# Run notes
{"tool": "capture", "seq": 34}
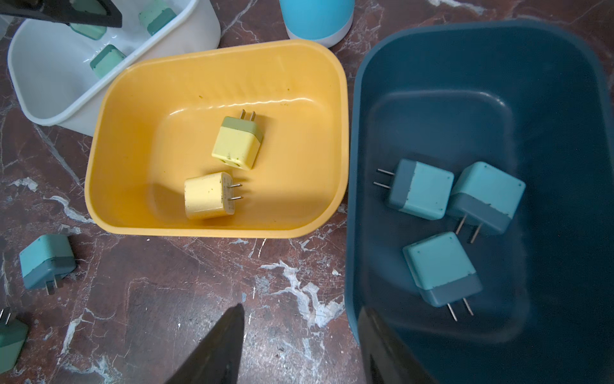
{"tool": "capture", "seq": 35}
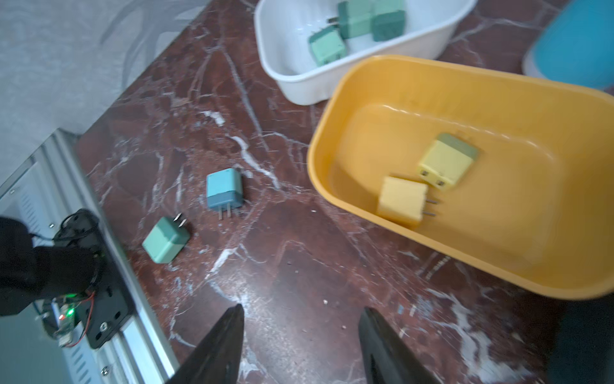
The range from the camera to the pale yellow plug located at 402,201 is 22 centimetres.
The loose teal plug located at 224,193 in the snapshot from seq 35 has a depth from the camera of 28 centimetres.
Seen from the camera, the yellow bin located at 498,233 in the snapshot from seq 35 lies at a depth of 22 centimetres.
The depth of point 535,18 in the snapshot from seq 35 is 27 centimetres.
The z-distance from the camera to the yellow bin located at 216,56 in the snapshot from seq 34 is 21 centimetres.
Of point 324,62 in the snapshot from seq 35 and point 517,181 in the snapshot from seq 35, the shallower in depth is point 517,181 in the snapshot from seq 35.
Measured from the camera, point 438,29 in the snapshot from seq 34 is 17 centimetres away.
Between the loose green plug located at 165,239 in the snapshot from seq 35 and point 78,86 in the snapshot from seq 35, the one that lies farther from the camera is point 78,86 in the snapshot from seq 35.
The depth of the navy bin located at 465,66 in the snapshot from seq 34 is 19 centimetres.
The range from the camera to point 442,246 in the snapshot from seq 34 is 18 centimetres.
